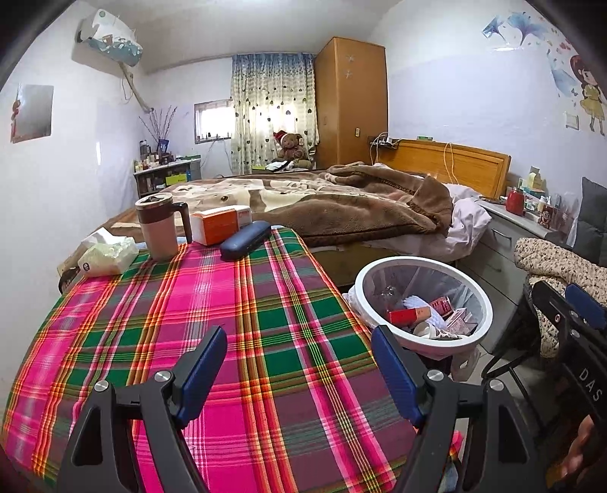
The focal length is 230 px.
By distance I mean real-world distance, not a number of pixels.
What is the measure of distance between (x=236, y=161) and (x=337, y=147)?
1220 mm

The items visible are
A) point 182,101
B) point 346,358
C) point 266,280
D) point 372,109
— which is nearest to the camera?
point 346,358

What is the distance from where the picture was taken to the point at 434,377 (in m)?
0.07

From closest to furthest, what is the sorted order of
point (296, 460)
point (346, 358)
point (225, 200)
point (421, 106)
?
1. point (296, 460)
2. point (346, 358)
3. point (225, 200)
4. point (421, 106)

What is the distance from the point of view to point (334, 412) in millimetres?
181

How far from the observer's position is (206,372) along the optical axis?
85 millimetres

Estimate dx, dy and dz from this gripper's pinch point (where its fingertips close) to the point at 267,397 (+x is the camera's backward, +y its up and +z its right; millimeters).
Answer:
(-66, -90, -31)

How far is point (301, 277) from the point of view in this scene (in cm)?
37.8

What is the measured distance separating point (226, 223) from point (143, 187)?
7.776 feet

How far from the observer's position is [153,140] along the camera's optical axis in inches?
82.75

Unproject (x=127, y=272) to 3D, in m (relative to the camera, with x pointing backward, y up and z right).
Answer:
(-0.396, -0.014, -0.368)

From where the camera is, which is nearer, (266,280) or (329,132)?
(266,280)

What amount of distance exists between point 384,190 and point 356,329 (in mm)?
1154

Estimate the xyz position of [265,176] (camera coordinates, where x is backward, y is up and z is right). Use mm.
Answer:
(-1817, 743, -289)

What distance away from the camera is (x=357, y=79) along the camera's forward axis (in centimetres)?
165.7

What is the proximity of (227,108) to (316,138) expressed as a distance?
115.3 centimetres

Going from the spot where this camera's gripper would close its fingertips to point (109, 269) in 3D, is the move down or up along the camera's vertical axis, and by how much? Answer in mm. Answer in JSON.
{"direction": "up", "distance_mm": 29}

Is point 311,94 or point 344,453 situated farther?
point 311,94

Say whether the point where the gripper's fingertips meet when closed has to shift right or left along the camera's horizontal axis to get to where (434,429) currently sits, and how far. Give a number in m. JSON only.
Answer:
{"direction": "right", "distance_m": 0.039}

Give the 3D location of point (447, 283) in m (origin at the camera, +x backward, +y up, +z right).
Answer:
(-0.394, -0.034, 0.290)

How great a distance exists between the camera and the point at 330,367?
0.23 m

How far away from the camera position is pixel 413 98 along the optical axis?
4.731 feet

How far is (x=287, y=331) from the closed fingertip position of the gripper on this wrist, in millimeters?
155

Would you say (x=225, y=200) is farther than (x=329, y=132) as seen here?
No

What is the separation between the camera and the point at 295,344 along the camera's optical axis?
10.11 inches

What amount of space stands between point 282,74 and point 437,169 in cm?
213.2

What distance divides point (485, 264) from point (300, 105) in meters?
2.58
